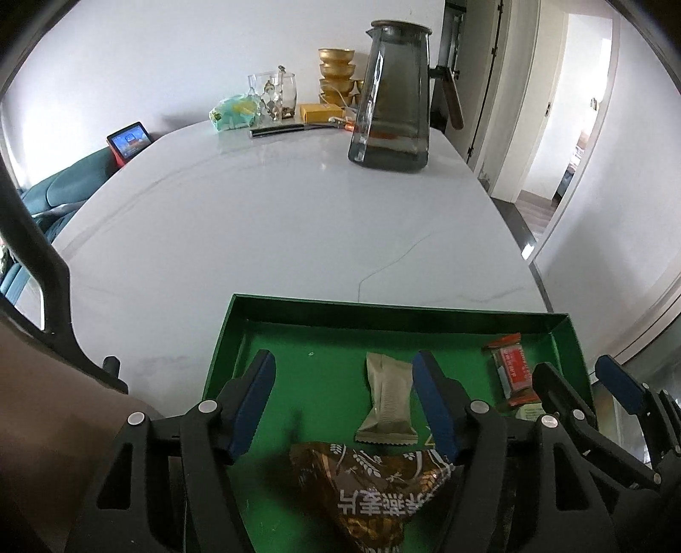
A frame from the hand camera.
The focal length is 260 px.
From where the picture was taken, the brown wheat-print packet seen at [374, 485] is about 9.4 cm away.
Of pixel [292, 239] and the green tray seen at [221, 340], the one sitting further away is pixel [292, 239].
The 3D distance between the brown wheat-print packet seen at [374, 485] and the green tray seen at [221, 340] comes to 12.7 cm.
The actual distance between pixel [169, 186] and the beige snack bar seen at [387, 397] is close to 44.8 cm.
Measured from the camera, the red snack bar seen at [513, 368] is 16.6 cm away.
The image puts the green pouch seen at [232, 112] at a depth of 48.3 cm.
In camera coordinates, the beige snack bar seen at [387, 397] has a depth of 15.2 cm.
